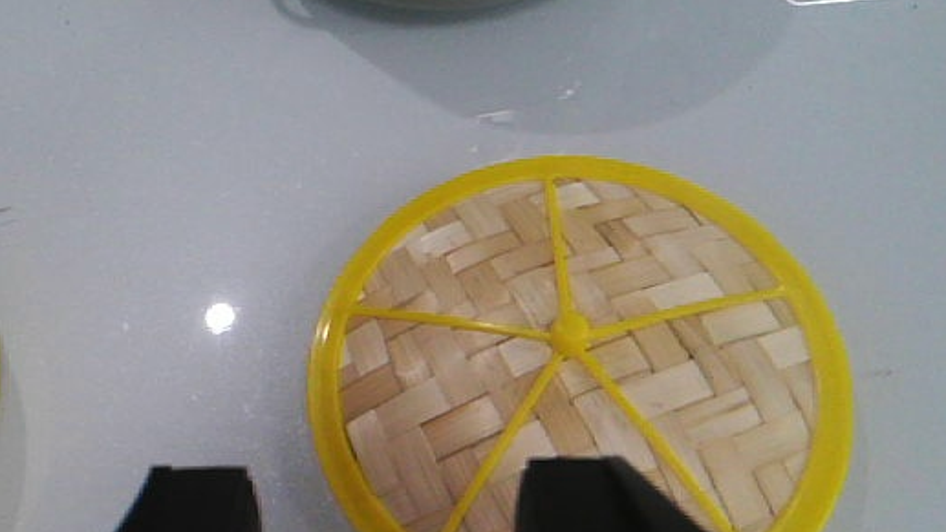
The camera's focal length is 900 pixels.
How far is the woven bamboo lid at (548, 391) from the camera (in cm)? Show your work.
True span ≈ 22.0 cm
Opposite edges: (319, 448), (833, 322)
Apparent span = √((833 − 319)² + (448 − 322)²) = 529 px
Depth = focal length × true span ÷ apparent span = 900 × 22.0 ÷ 529 = 37.4 cm
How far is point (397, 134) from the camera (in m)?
0.48
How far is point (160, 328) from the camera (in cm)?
43.5
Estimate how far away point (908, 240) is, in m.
0.42
